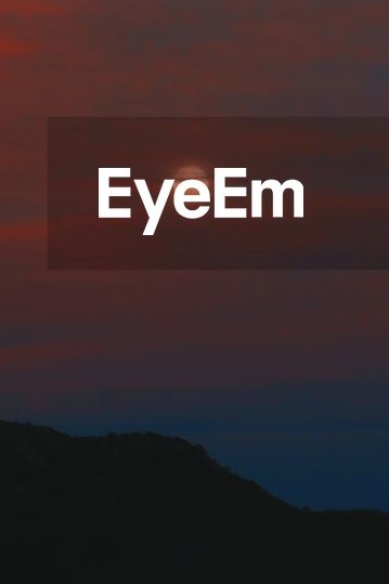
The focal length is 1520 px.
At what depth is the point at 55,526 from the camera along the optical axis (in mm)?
18493

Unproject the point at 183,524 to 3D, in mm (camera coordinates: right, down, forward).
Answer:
(-141, 3001, 19877)

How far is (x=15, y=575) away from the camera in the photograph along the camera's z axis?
16676 mm

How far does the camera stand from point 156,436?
74.4 feet

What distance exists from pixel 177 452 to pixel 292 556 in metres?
3.99

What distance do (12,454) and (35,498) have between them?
47.8 inches

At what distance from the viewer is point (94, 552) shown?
715 inches

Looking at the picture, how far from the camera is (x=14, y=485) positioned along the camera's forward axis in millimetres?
19627

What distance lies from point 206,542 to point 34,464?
271 cm

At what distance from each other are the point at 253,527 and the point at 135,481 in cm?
177

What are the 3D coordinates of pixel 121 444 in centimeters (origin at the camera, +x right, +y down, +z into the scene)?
(-104, 218, 2196)

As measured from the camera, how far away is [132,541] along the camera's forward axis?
1891 centimetres

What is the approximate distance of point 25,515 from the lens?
18499 mm

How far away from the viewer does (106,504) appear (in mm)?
19980

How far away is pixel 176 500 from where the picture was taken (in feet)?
68.1

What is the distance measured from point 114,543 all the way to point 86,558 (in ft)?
3.31

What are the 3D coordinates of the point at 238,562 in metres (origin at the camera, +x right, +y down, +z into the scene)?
(0.53, 3.21, 18.34)
